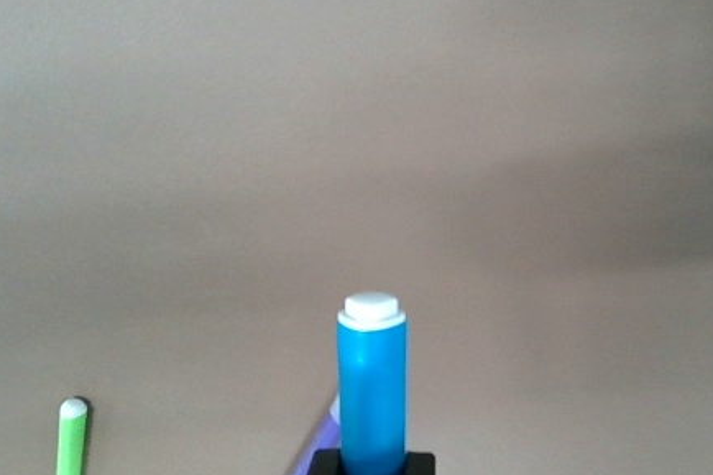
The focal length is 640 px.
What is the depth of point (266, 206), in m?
0.330
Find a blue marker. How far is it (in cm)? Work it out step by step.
Location: (373, 331)
Opposite edges: (345, 471), (401, 471)
Apparent span = 401 - 345 = 56 px
Real span ~ 1.3 cm
Depth = focal length * real span / apparent span = 640 * 1.3 / 56 = 14.9 cm
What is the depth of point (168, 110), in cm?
31.3
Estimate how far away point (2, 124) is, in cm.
32.8
